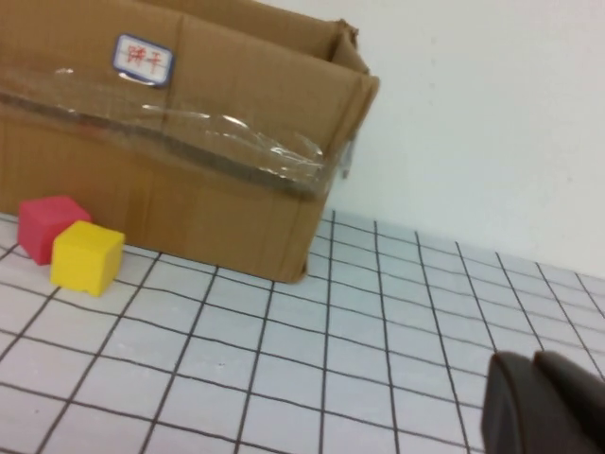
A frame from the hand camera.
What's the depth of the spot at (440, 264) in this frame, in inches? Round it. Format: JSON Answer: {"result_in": 23}
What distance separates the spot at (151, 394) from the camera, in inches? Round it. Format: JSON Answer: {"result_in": 13}
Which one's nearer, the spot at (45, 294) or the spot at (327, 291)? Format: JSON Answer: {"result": "spot at (45, 294)"}
